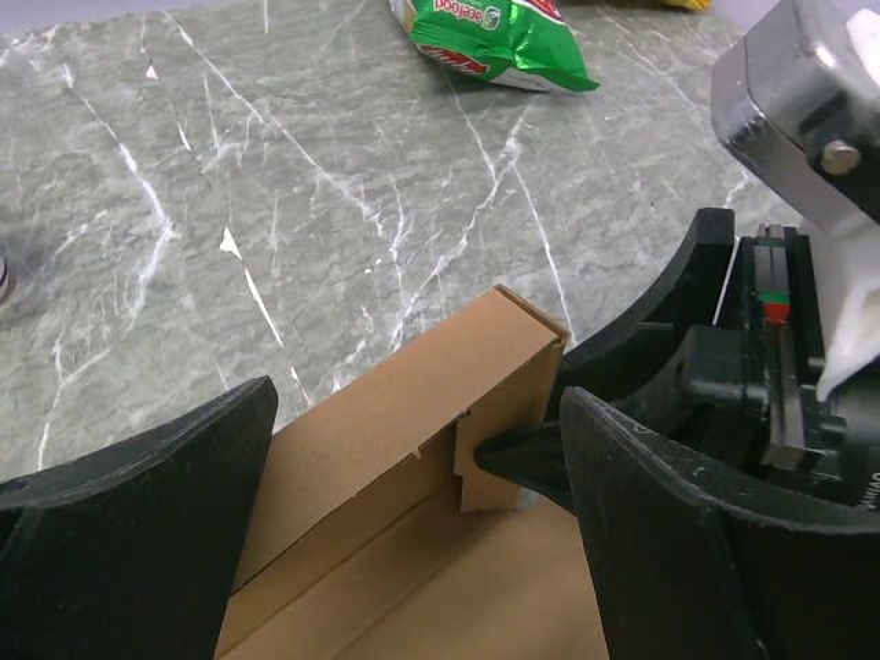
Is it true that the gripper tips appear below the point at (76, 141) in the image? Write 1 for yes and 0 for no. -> 1
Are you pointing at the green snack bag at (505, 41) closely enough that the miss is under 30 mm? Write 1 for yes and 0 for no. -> 0
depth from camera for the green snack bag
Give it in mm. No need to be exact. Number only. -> 414
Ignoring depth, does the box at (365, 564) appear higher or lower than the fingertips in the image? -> lower
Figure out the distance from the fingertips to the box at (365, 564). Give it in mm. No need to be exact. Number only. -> 138
